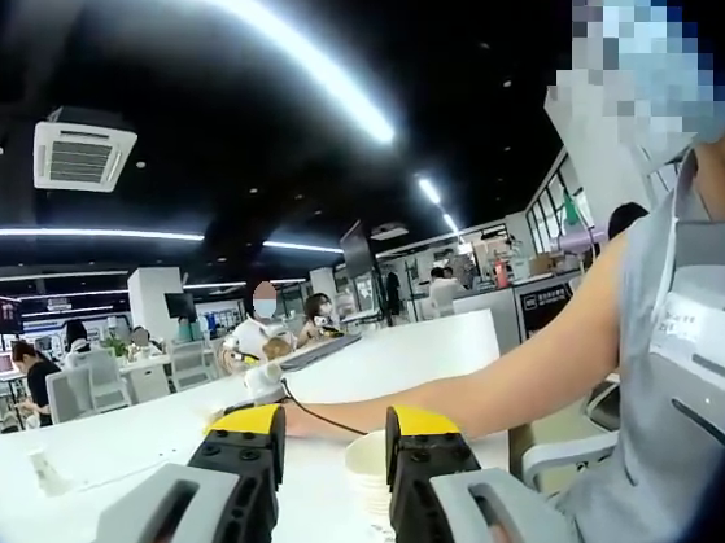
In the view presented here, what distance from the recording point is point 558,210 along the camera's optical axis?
4.81m

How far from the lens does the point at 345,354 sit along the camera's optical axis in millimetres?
1246

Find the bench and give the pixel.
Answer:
(125, 445)

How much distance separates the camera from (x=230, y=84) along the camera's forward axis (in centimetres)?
169.0

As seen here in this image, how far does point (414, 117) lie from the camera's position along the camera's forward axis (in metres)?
2.75

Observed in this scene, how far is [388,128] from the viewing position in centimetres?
266.6

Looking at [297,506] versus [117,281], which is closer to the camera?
[297,506]

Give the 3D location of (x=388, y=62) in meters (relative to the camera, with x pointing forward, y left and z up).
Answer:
(1.873, -0.260, 1.820)

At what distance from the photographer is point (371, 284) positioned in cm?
201.4

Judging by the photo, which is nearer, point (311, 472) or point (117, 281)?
point (311, 472)

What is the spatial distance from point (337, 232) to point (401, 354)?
4.98 meters

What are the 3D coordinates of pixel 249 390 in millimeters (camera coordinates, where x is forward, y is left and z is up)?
(450, 210, -224)

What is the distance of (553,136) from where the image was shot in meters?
3.23

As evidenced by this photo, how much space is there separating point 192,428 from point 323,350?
0.93 m

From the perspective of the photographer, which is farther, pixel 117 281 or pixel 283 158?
pixel 117 281

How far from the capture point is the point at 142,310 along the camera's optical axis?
14.333ft

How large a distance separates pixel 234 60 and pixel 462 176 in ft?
13.44

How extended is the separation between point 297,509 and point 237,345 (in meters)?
1.42
